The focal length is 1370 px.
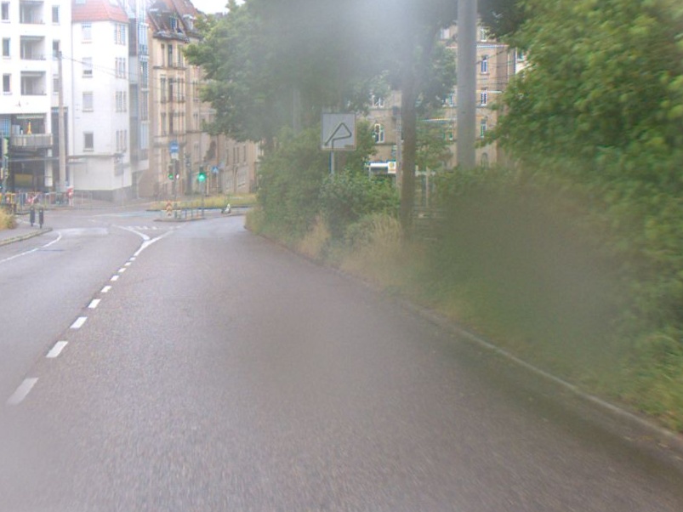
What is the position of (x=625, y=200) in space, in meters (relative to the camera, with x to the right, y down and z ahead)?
(2.15, -0.41, 10.70)

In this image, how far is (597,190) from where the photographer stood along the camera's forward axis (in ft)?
37.2

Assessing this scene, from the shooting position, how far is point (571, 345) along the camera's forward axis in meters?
11.4

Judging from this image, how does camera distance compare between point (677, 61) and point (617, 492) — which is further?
point (677, 61)

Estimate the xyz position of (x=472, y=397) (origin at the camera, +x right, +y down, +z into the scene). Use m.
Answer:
(1.01, 1.04, 10.87)

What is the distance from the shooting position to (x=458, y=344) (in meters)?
14.1

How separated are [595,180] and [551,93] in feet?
2.61

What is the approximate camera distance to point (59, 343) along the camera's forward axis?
1417 centimetres

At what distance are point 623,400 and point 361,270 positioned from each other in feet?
47.5

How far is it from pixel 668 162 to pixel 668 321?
42.9 inches

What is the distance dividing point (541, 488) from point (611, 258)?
4005 millimetres

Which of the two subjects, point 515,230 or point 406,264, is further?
point 406,264

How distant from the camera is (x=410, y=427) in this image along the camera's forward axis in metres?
9.36

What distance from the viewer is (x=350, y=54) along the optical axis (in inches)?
1253

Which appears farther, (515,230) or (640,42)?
(515,230)

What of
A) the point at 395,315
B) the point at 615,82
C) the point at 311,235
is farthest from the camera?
the point at 311,235

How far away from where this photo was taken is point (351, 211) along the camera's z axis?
3009 centimetres

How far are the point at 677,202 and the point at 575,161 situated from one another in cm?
183

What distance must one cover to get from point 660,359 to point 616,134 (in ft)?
8.00

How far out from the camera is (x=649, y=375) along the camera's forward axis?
9678mm

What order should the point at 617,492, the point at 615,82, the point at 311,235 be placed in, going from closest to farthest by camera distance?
the point at 617,492 → the point at 615,82 → the point at 311,235

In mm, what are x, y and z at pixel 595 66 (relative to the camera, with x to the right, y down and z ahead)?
(1820, -1298, 10049)

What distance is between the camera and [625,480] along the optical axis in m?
7.68
